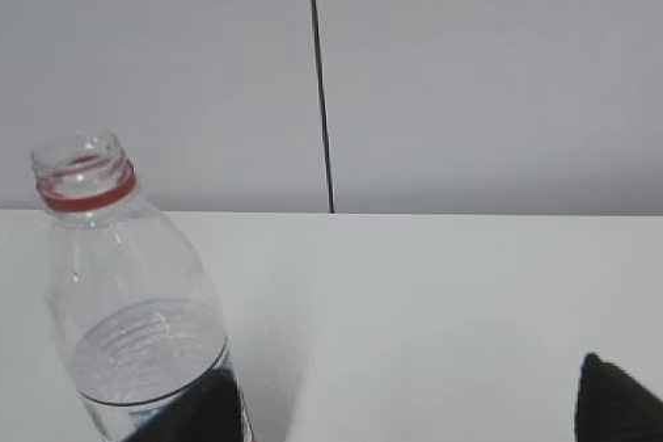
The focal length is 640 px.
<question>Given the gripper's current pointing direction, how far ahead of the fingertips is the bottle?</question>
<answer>11.9cm</answer>
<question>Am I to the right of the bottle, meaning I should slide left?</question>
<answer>yep</answer>
